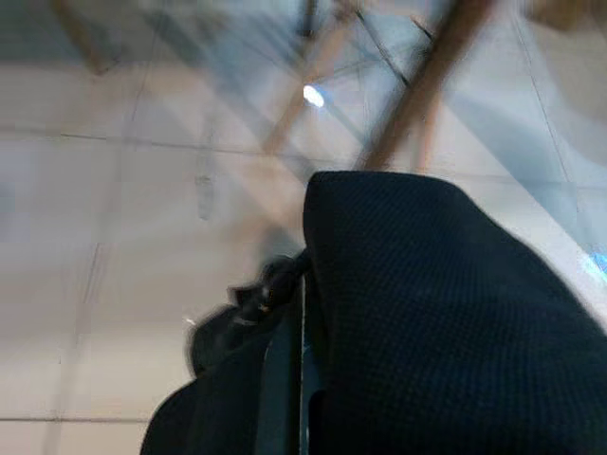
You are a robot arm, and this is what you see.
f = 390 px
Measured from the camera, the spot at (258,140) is 95.8 cm away.
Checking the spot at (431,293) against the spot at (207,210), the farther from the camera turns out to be the spot at (207,210).
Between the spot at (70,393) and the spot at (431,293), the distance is 81.7 cm.
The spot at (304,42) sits 111.0 cm from the camera.
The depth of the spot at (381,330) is 6.2 cm.
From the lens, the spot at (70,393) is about 69.3 cm away.
